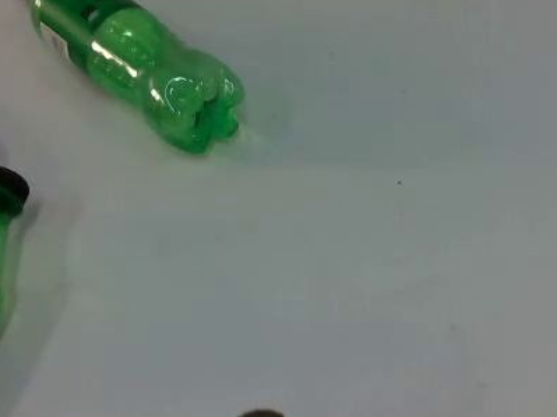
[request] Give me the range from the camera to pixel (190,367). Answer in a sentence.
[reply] The camera is separated from pixel (190,367) by 45.2 cm.
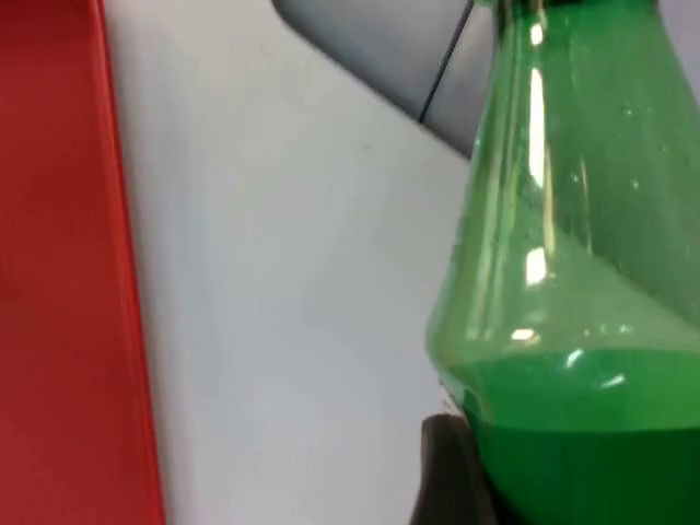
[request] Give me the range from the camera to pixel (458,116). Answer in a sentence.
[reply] The camera is separated from pixel (458,116) by 39.4 cm.
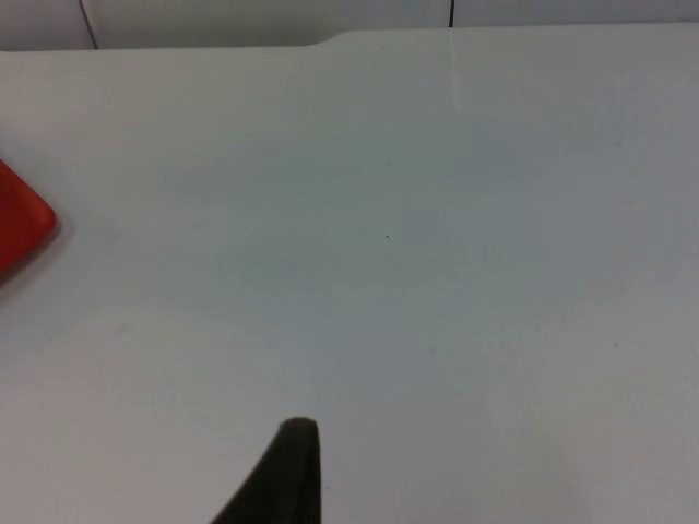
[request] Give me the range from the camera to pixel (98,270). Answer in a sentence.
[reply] The camera is separated from pixel (98,270) by 51.8 cm.
